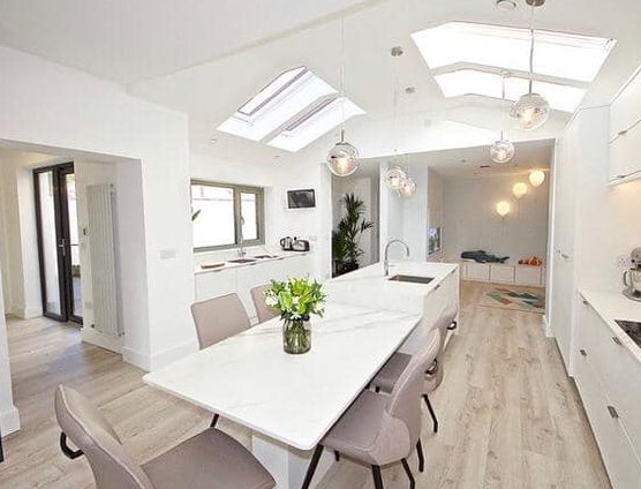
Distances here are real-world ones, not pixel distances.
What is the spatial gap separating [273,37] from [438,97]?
2.58 metres

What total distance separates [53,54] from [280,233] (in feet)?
13.0

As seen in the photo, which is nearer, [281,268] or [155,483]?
[155,483]

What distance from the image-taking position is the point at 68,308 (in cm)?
466

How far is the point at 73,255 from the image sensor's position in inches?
178

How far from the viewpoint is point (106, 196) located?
3.55 metres

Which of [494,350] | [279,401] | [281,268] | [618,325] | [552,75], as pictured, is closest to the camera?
[279,401]

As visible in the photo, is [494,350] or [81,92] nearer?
[81,92]

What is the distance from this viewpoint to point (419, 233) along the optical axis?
6.27 m

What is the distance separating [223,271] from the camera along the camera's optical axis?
4188 mm

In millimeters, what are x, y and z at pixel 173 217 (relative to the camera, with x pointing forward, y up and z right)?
(3404, 268, -1435)

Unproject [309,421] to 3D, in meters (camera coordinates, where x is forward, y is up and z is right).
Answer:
(1.24, -0.62, -0.04)

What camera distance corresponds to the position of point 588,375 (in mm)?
2398

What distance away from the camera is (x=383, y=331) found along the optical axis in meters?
2.18

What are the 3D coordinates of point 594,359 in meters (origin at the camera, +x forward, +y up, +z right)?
(2.30, -0.76, 1.82)

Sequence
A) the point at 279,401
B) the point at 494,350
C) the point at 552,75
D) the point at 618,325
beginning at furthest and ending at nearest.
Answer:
the point at 494,350
the point at 552,75
the point at 618,325
the point at 279,401

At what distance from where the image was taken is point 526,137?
4200mm

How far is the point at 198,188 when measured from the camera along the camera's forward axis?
15.8 ft

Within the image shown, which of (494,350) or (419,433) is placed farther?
(494,350)

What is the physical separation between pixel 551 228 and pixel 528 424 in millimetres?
2956

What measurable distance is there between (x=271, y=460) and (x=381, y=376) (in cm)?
91

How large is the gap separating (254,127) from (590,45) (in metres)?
3.59

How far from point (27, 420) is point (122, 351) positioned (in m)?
1.12
